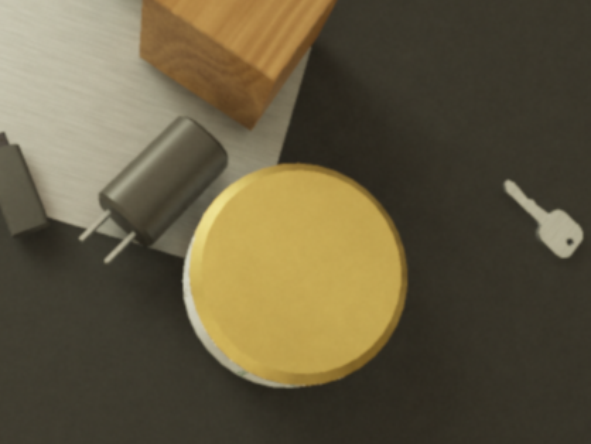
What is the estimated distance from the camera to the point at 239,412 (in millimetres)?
316

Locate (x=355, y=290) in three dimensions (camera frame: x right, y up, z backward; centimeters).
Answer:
(2.3, -2.6, -29.9)

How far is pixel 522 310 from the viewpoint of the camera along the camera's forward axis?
0.35m

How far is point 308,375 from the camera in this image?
289 mm

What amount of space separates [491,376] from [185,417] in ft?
0.43

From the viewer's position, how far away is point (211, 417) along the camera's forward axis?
1.029ft

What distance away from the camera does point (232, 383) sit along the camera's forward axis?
12.52 inches

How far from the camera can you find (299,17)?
0.29 metres

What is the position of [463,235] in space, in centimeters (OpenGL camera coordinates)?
(7.6, -0.6, -35.3)

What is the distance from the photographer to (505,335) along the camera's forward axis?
347 millimetres

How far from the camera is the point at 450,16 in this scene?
37.8cm
